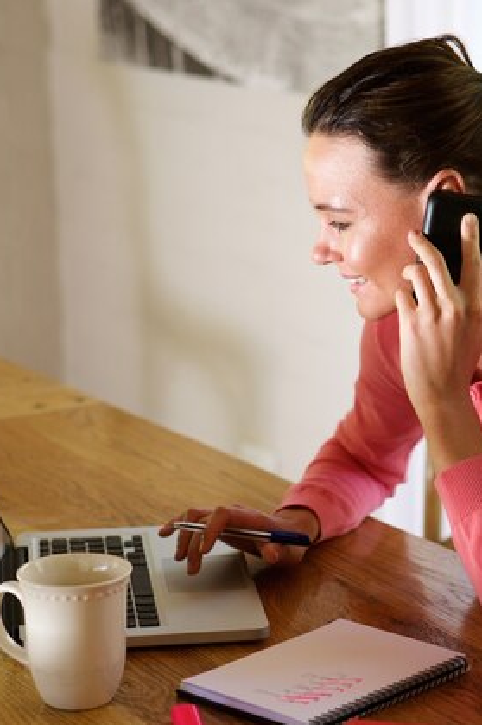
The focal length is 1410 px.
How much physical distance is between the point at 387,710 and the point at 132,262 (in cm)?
252

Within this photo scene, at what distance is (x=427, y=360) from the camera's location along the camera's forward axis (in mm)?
1224

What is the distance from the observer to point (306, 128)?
141 cm

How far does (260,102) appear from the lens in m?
2.92

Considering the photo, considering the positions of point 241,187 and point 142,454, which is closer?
point 142,454

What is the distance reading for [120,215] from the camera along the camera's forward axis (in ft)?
11.5

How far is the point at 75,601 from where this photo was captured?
1032 mm

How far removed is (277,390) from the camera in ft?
10.0

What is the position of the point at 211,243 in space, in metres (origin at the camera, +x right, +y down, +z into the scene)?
(-0.07, -0.27, 3.19)

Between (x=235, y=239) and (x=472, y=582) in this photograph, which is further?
(x=235, y=239)

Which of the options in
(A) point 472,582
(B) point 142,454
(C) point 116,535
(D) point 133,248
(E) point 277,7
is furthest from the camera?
(D) point 133,248

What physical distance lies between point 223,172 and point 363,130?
5.80 ft

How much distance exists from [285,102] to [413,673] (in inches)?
75.3

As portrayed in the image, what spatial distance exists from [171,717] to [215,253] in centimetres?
219

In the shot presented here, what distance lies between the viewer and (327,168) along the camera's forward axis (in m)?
1.36

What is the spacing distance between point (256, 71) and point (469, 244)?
172 cm

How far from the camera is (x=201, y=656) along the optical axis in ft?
3.82

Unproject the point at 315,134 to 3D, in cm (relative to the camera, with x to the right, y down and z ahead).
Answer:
(7, -22, 139)

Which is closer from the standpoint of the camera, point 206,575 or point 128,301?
point 206,575

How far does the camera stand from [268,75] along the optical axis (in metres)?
2.87

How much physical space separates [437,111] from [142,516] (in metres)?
0.53

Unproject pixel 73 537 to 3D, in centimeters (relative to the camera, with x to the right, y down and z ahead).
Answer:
(-17, 18, 143)

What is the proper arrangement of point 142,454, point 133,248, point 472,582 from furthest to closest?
point 133,248 > point 142,454 > point 472,582
